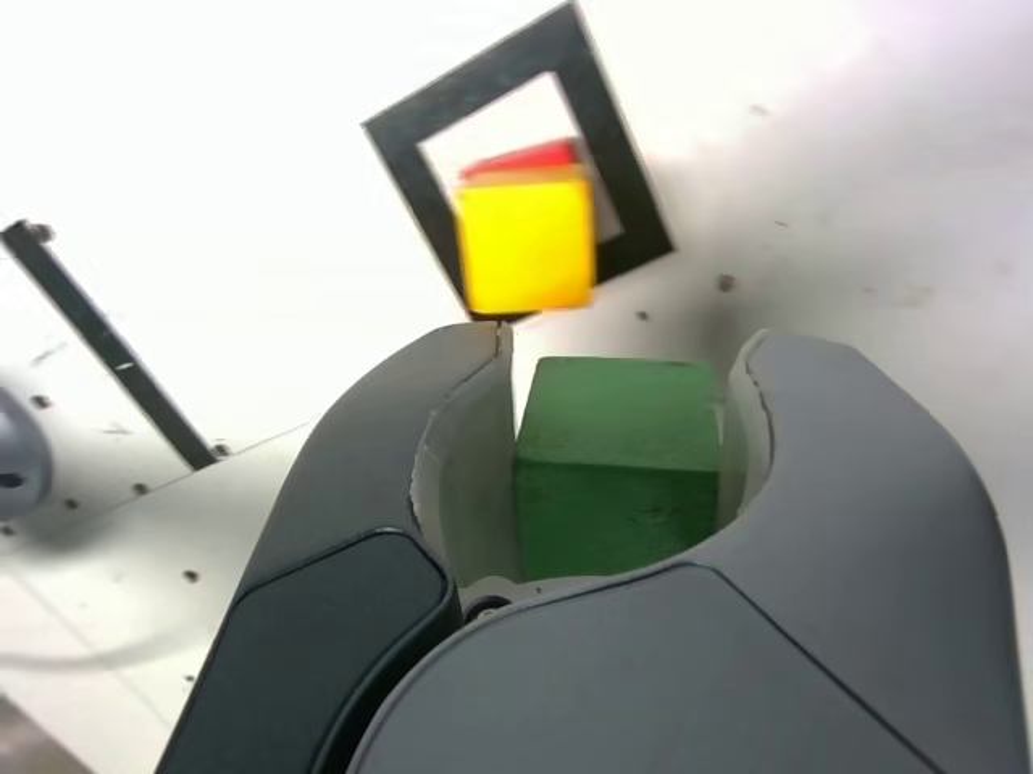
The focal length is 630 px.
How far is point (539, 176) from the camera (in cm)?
19.8
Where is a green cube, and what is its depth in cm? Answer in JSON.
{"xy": [618, 444], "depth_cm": 11.9}
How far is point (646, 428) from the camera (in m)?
0.122
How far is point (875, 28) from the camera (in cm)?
22.7
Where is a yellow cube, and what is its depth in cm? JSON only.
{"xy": [525, 224], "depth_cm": 19.2}
